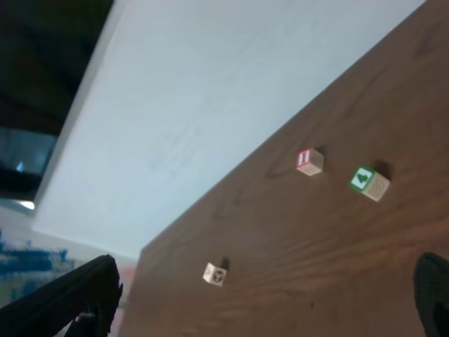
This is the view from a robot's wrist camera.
Given a 0.56 inches finger opening, is the block at column 369, row 183 narrow enough?
Nope.

On the screen, which way vertically is the cube at column 215, row 272 from the block at column 369, row 183? Up or down?
down

Is the block at column 369, row 183 on the right-hand or left-hand side of the cube at column 215, row 272 in this picture?
right

The block at column 369, row 183 is fixed. To meet it, should the cube at column 215, row 272 go farther from the camera or closer to the camera? Reply with one of those two words.
closer

